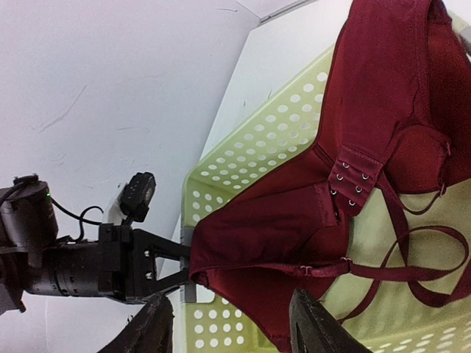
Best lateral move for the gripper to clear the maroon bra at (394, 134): left.
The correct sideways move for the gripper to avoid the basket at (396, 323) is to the left.
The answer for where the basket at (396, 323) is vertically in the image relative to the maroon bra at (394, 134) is down.
